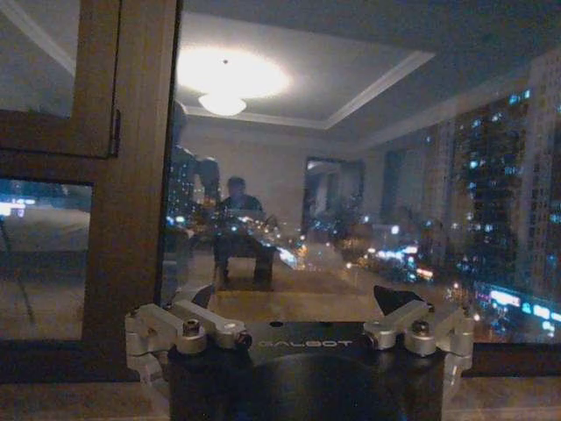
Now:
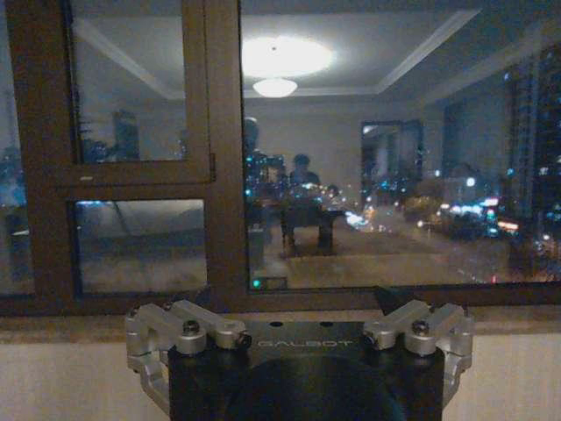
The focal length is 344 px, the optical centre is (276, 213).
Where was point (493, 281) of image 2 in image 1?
hidden
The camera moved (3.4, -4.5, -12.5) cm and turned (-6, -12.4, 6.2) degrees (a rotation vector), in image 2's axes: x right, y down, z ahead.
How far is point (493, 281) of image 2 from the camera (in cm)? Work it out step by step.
Same point in image 1: hidden, so can't triangulate
Depth by eye ~ 103.7 cm
